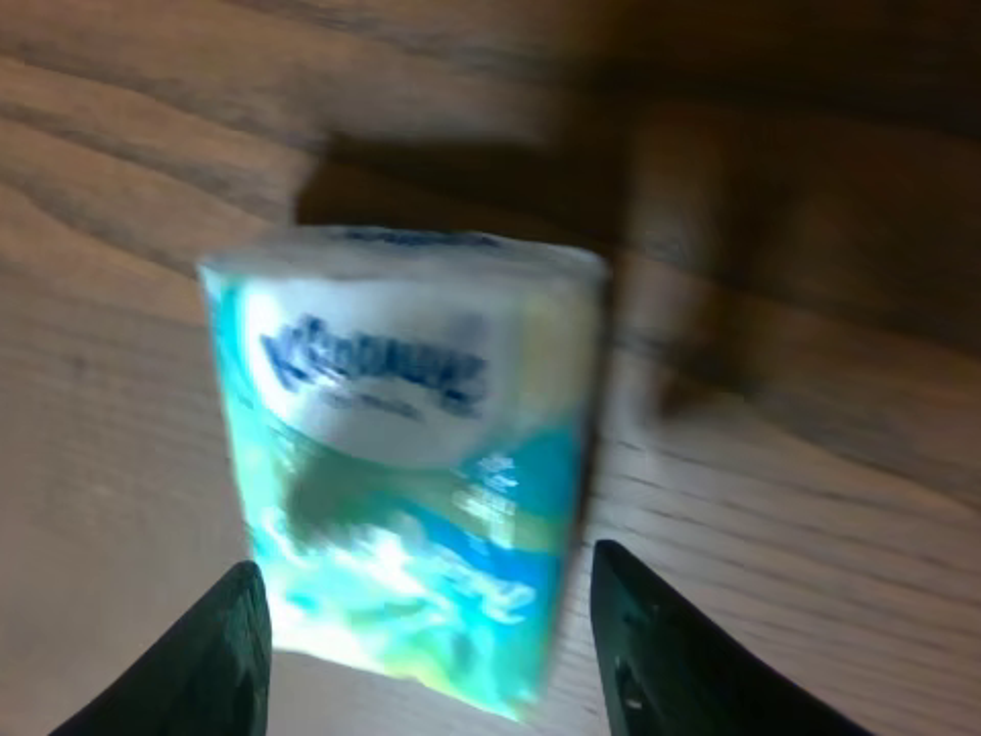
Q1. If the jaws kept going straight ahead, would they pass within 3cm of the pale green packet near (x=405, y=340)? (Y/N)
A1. N

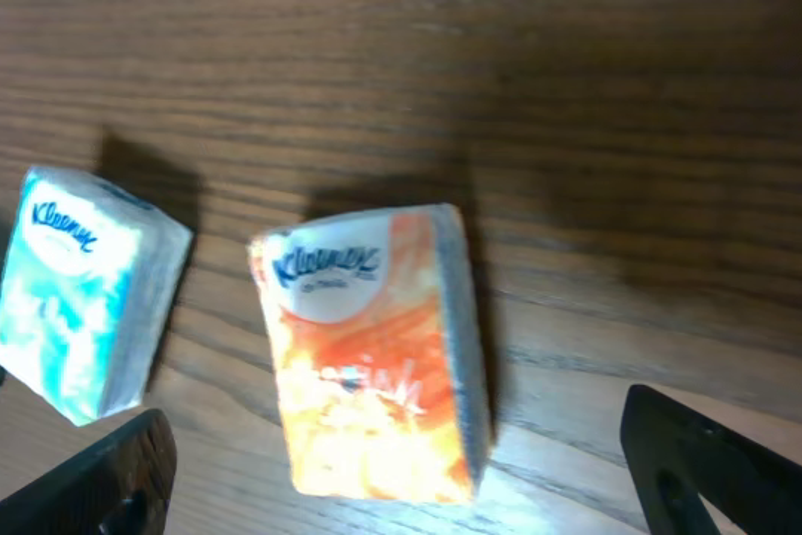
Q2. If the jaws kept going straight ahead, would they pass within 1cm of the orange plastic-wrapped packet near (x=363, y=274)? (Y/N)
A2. N

